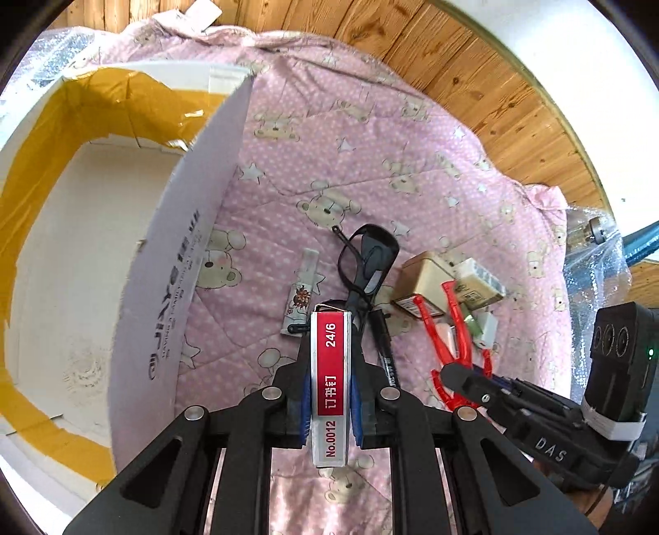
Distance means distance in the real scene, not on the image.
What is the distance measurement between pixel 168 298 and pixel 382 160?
297 millimetres

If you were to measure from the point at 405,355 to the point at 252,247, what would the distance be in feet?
0.61

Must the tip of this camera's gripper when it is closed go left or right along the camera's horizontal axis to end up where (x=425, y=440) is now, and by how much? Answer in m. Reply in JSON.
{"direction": "right", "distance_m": 0.026}

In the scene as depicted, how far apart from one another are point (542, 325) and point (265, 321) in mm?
505

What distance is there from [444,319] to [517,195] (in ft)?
1.34

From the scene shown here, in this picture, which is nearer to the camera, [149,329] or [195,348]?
[149,329]

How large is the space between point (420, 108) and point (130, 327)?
18.07 inches

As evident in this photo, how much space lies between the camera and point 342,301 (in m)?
0.23

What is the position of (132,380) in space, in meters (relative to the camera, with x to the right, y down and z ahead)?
(-0.087, 0.045, 0.079)

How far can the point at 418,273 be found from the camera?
22.9 cm

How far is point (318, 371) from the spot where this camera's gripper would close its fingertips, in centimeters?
4.2

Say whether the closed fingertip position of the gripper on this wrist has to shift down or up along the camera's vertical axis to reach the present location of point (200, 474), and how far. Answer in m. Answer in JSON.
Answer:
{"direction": "down", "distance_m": 0.017}

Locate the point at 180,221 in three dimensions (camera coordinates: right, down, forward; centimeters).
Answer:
(-7.8, -3.0, 11.4)

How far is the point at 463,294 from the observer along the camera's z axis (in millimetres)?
272

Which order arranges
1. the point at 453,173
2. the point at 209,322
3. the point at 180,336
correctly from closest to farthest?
the point at 180,336
the point at 209,322
the point at 453,173

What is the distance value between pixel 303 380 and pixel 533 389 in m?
0.18

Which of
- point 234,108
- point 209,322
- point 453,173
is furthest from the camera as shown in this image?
point 453,173

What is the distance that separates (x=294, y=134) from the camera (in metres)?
0.27

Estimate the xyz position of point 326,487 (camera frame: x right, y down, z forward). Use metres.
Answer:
(-0.003, 0.199, 0.180)

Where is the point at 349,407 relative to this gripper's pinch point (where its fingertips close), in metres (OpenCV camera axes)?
(0.008, 0.015, -0.042)

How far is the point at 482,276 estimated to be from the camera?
0.25m

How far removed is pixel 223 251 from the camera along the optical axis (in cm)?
21.0

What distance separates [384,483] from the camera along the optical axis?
0.20m

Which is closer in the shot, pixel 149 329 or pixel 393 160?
pixel 149 329

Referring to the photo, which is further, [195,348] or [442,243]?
[442,243]

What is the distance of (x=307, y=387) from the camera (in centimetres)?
8.4

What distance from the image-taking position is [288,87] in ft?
0.89
